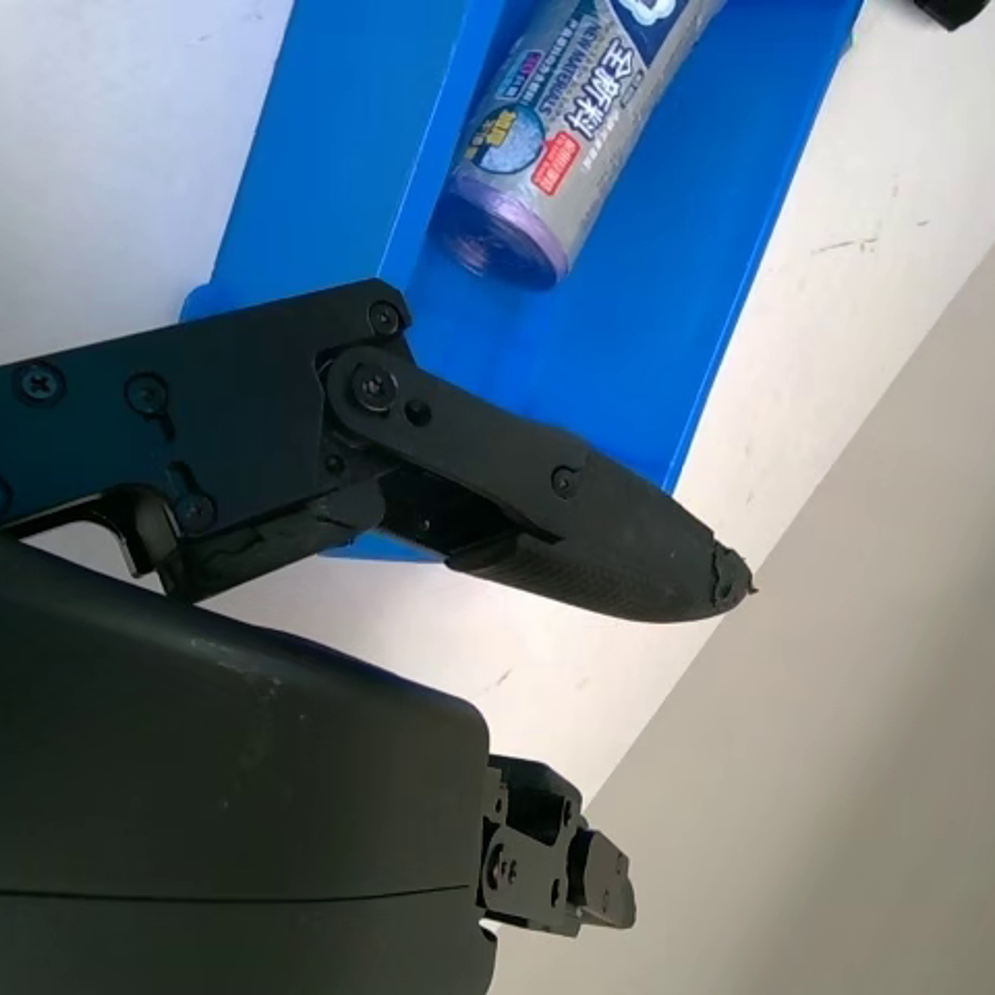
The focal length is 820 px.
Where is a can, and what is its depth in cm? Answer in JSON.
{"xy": [562, 115], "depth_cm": 22.0}
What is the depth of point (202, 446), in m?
0.079
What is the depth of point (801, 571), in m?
0.614
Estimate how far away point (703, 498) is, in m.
0.466
